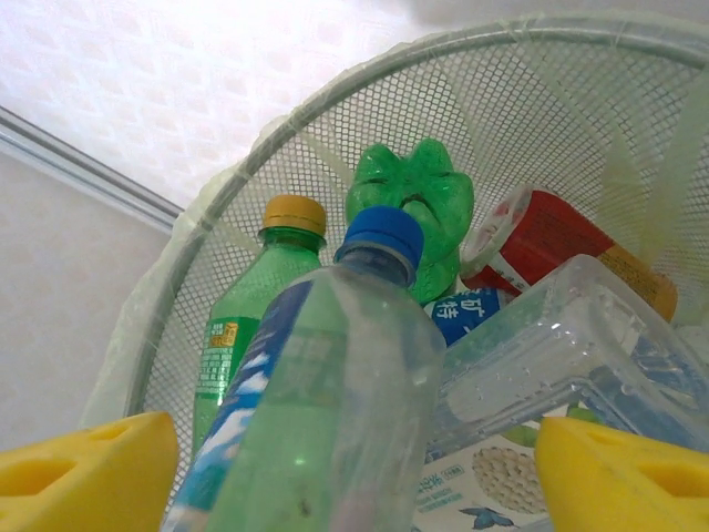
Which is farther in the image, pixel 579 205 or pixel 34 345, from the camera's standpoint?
pixel 34 345

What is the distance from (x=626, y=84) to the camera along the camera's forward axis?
137 millimetres

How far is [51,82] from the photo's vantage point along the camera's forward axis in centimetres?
48.8

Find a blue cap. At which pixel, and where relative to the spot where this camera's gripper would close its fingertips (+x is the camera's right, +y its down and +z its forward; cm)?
[383, 233], offset (0.9, -4.8, 5.5)

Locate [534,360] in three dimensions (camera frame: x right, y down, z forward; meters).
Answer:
(0.051, 0.026, 0.122)

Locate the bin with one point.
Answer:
[532, 111]

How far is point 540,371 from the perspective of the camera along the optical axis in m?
0.121

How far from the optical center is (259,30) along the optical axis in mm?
400

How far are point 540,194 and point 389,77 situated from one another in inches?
3.62

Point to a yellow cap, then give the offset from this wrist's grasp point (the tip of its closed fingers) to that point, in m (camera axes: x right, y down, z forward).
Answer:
(295, 213), offset (-0.026, -0.060, 0.094)

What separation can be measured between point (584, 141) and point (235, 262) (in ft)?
0.575

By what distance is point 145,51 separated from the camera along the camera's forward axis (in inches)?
17.03

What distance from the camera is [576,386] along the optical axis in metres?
0.115

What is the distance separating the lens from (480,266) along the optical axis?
21.7 centimetres

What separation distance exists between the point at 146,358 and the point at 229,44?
1.092 feet

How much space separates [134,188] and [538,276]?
0.655m

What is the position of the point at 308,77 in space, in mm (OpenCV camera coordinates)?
(-47, -198, 447)

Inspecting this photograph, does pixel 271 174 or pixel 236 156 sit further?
pixel 236 156

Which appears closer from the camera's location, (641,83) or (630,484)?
(630,484)

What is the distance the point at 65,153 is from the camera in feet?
1.964
